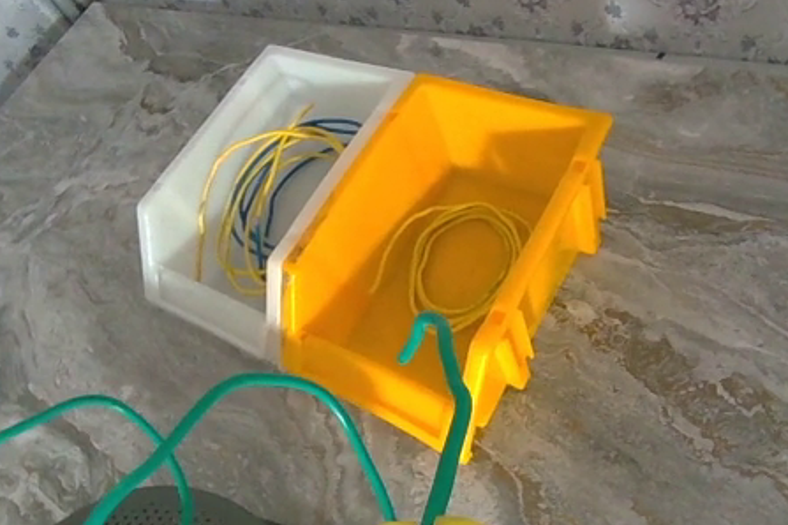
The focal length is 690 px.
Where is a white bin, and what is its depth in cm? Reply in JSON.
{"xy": [286, 80], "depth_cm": 46.0}
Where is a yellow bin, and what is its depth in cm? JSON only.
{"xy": [455, 145], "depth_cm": 42.2}
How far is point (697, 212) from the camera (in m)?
0.390
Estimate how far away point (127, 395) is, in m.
0.446
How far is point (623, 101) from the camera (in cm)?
44.6
